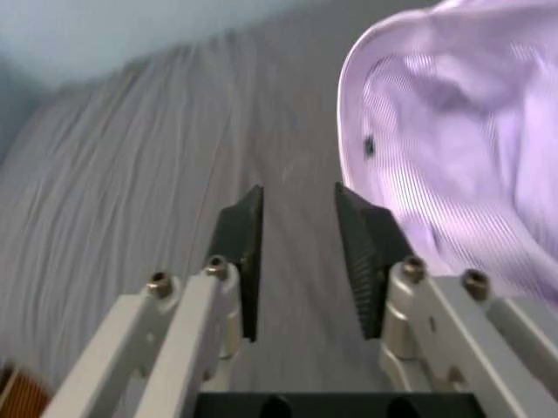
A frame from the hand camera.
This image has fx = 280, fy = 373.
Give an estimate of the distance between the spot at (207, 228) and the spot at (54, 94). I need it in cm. I'd say 60.2 centimetres.
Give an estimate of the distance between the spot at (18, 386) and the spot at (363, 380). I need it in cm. I'd say 50.7 centimetres.
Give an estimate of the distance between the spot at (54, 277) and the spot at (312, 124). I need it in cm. I'd say 49.8 centimetres.
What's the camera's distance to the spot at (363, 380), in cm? I'd estimate 24.9 centimetres.
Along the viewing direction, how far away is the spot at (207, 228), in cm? I'd say 40.9 centimetres.
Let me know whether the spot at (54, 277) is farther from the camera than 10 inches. Yes.
